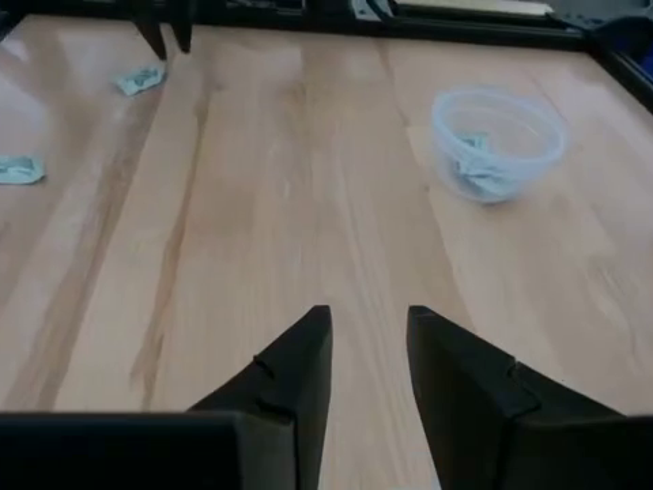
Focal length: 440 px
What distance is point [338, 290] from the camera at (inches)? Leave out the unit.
11.2

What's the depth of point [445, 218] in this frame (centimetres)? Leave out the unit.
34.2

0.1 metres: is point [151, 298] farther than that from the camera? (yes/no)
yes

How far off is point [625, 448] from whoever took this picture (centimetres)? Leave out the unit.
3.9

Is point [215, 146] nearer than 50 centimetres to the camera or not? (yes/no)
yes

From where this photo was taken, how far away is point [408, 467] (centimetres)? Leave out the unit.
21.6

